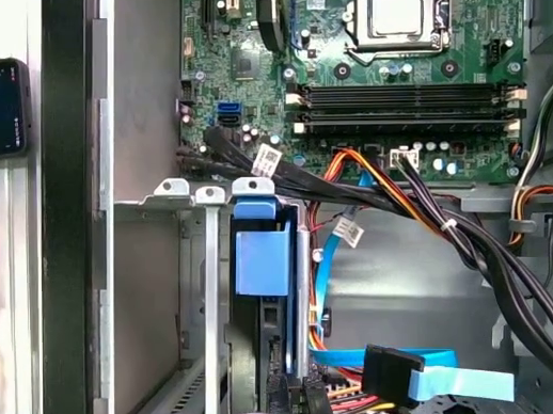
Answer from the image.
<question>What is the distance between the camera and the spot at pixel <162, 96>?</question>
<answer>roughly 28.9 cm</answer>
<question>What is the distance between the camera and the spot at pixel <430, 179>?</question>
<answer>roughly 30.3 cm</answer>
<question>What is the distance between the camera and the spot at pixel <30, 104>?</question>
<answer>roughly 34.6 cm</answer>
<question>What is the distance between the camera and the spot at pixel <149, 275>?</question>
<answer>roughly 26.7 cm</answer>
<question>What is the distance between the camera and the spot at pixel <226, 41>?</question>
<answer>roughly 31.9 cm</answer>
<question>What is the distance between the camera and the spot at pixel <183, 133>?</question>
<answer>roughly 31.9 cm</answer>
